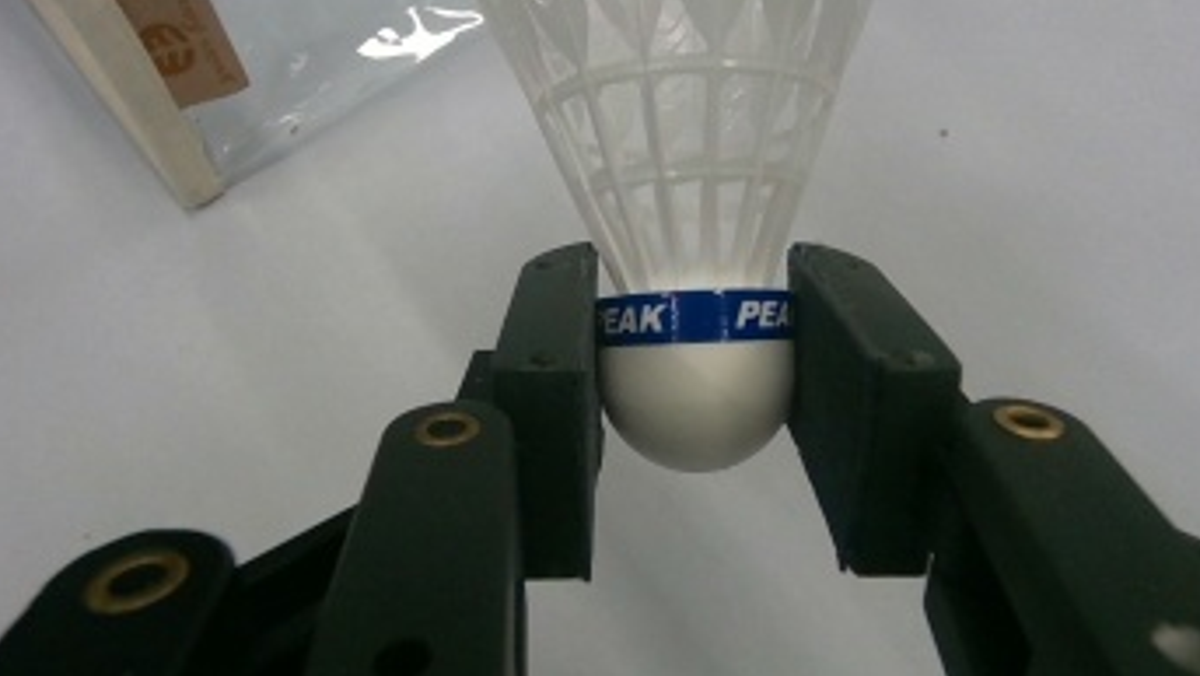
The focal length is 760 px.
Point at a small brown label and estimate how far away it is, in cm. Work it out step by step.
Position in the image: (169, 8)
Opposite edges: (148, 53), (217, 18)
Apparent size = √((217 - 148)² + (53 - 18)²) = 77 px
True size ≈ 1.7 cm
Depth = focal length × true size / apparent size = 760 × 1.7 / 77 = 16.8 cm
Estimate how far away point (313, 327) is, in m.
0.190
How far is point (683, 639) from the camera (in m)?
0.157
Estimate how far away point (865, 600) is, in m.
0.158
